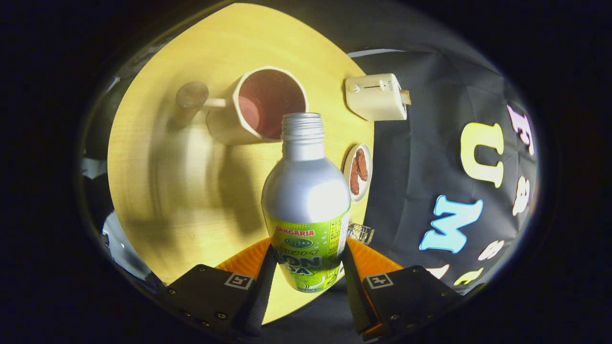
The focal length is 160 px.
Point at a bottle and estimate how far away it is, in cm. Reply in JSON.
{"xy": [306, 205], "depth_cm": 8.5}
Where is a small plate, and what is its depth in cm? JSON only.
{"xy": [358, 172], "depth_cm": 49.1}
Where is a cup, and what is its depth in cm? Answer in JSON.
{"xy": [260, 105], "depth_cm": 21.6}
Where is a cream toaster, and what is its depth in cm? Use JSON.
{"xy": [377, 96], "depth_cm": 34.8}
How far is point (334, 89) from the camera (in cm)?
38.8
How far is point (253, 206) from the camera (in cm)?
26.2
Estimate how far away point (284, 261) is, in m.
0.108
